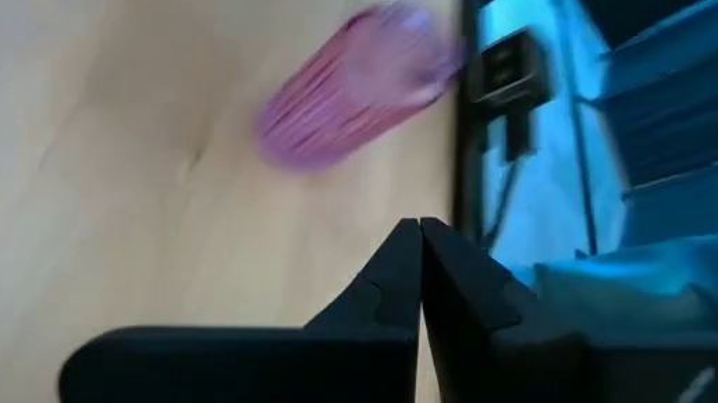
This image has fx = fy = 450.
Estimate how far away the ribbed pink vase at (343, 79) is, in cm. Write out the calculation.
Physical size ≈ 3.8 cm
Opposite edges: (320, 50), (386, 131)
Size in the image = √((386 - 320)² + (131 - 50)²) = 104 px
Depth = focal length · physical size / size in the image = 450 · 3.8 / 104 = 16.4 cm
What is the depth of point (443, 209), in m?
0.26
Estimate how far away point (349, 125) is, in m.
0.17
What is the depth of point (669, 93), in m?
2.28
